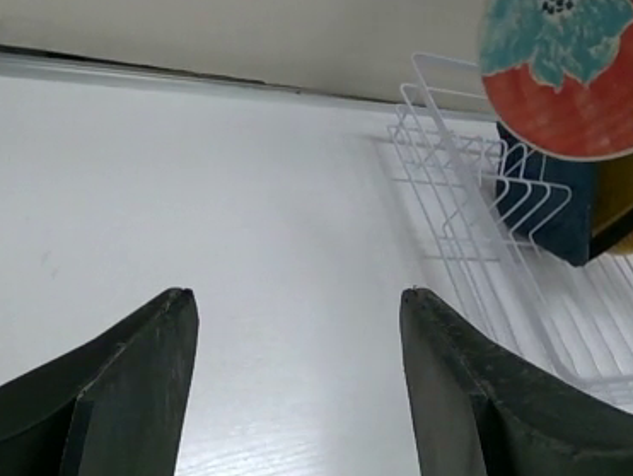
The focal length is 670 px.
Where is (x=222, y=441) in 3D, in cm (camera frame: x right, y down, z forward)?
(-6.8, 14.6, 48.3)

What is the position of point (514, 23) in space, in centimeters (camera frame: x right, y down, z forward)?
(16.9, -18.4, 56.4)

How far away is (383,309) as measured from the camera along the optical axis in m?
0.624

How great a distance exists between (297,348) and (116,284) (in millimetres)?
156

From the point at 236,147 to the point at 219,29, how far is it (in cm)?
14.1

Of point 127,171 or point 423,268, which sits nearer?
point 127,171

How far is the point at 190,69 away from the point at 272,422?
0.426m

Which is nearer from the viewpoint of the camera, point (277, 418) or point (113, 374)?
point (113, 374)

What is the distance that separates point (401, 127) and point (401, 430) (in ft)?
1.294

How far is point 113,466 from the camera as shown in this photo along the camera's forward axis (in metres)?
0.094

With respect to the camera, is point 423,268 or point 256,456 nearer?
point 256,456

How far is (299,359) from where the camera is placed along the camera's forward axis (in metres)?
0.553

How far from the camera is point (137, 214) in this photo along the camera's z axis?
0.583m

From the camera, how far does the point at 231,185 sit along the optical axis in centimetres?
64.9

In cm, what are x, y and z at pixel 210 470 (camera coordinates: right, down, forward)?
(-7.4, 16.2, 46.8)

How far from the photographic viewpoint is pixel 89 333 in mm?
497

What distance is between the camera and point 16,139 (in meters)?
0.584

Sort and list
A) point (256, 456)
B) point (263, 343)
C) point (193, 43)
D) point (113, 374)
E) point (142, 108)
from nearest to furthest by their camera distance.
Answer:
point (113, 374)
point (256, 456)
point (263, 343)
point (142, 108)
point (193, 43)

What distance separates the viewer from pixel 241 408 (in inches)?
19.90

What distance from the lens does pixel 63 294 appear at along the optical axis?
508 mm

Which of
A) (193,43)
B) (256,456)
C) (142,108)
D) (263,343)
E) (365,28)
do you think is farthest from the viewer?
(365,28)

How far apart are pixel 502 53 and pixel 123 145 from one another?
1.161 feet

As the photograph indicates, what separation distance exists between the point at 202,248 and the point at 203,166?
102mm
